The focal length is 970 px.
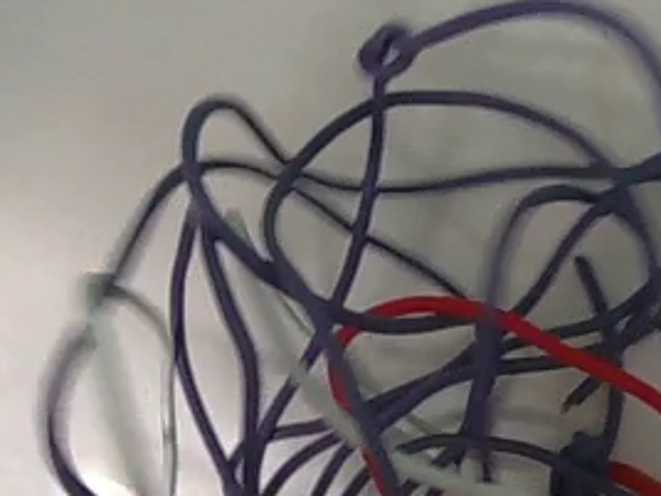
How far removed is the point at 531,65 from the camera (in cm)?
13.6

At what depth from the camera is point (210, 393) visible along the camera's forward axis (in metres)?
0.151

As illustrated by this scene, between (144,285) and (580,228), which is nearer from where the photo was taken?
(580,228)

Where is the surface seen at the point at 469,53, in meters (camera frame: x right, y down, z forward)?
(0.019, -0.027, 0.139)

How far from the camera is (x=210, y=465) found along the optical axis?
151 mm

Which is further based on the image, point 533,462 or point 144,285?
point 144,285

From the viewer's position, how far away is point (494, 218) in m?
0.137

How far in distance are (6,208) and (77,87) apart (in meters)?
0.024

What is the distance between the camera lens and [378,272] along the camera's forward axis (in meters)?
0.142

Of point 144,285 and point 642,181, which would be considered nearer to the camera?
point 642,181

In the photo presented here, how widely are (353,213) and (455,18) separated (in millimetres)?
31

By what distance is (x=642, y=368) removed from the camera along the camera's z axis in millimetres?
130

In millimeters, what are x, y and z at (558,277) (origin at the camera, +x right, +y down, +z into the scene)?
(31, 4, 134)

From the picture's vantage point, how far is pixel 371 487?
0.139m

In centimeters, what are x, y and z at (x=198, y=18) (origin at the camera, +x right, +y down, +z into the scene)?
(-2.0, -3.5, 15.3)

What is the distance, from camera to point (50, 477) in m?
0.161

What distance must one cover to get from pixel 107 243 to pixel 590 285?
76 mm

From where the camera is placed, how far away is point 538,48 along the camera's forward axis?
5.34 inches
